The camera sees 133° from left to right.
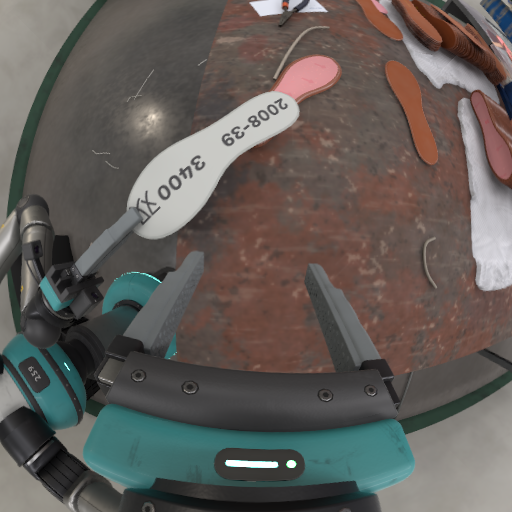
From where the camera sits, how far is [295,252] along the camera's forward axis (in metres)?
0.30

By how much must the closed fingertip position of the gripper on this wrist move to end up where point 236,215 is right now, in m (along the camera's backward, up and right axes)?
(-0.133, 0.065, -0.026)

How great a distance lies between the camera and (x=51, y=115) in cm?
106.1

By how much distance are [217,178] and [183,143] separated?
58 millimetres

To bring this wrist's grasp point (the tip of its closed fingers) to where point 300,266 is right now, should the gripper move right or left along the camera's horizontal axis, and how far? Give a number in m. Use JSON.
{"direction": "right", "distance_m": 0.062}

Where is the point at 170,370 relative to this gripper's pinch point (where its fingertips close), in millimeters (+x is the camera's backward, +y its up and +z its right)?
(114, -24, -24)

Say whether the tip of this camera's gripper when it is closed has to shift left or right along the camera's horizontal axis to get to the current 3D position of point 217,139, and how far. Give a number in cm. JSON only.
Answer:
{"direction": "left", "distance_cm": 4.2}

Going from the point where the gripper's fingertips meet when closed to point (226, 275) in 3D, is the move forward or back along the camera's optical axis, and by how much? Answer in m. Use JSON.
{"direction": "forward", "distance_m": 0.138}

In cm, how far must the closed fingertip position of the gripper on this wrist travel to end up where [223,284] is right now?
14.9

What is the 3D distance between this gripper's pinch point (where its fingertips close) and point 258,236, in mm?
138

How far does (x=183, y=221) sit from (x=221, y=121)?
0.12 m

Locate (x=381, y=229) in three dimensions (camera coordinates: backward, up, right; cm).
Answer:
(-29.2, 4.0, 18.7)

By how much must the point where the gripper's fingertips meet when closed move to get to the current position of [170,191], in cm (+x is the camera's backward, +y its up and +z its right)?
(-4.8, 7.7, -9.0)

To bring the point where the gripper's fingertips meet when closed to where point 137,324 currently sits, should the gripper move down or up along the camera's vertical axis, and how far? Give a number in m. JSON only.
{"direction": "down", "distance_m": 0.020}

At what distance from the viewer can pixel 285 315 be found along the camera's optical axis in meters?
0.30

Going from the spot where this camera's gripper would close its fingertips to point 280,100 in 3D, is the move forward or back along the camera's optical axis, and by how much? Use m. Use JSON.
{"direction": "forward", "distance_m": 0.054}

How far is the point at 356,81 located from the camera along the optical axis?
278 mm

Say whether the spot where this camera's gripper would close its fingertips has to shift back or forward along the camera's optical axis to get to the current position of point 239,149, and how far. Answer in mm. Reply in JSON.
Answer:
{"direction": "forward", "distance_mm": 53}

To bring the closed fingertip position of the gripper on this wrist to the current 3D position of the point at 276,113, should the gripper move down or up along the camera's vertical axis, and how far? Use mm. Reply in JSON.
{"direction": "up", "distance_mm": 177}

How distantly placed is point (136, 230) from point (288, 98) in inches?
9.34
